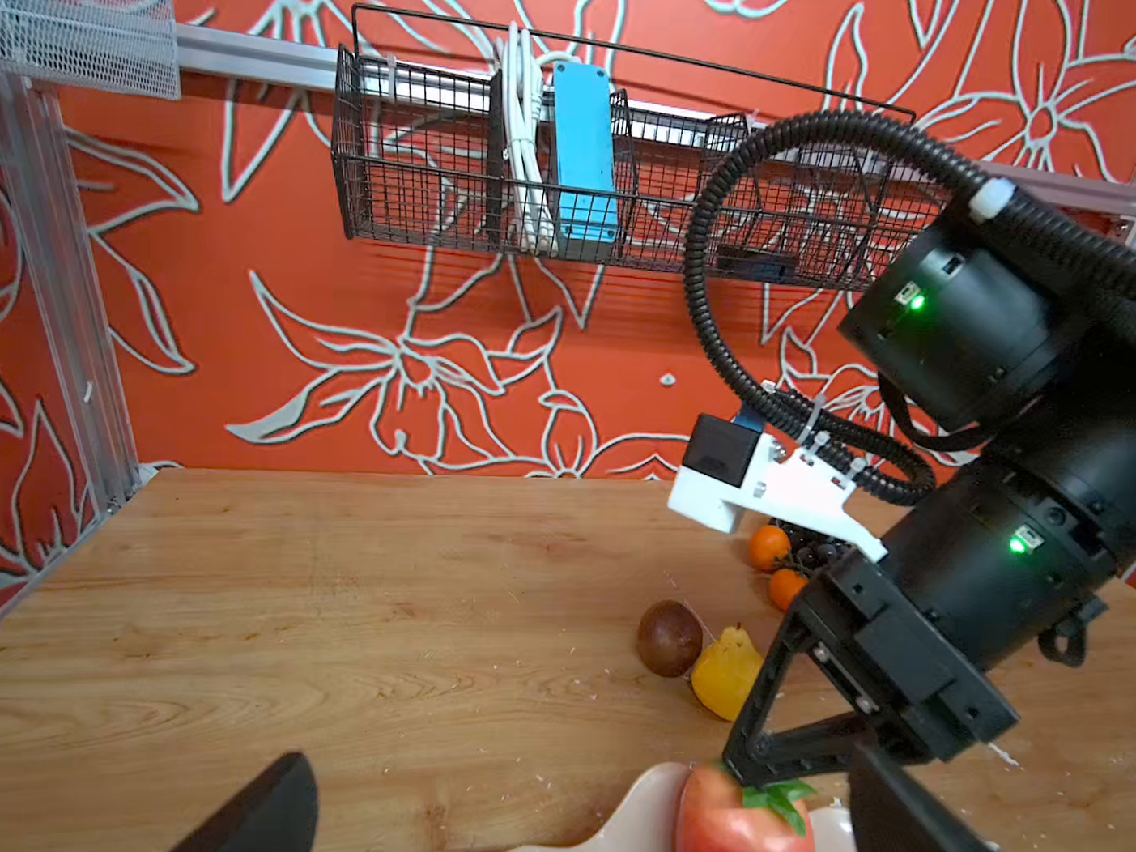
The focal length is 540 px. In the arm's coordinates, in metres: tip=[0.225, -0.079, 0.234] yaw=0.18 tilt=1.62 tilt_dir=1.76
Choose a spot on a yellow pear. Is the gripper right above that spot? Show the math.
Yellow pear: at (726, 677)
Going straight down, the gripper lands: below the picture
Offset right in the picture: about 0.132 m
Offset up in the picture: about 0.230 m
Picture right, in the arm's axes = (cos(yaw), sin(yaw)) = (cos(0.18), sin(0.18)) = (0.984, 0.179)
Picture up, in the arm's axes = (-sin(yaw), cos(yaw)) = (-0.179, 0.984)
Move = offset right * picture right + offset up * picture up = 0.132 * (0.984, 0.179) + 0.230 * (-0.179, 0.984) = (0.089, 0.250) m
Goal = tip + move = (0.225, -0.079) + (0.089, 0.250) = (0.314, 0.171) m
Distance to move = sqrt(0.089^2 + 0.250^2) = 0.265 m
Lined up (within 0.02 m)? 0.265 >= 0.02, so no
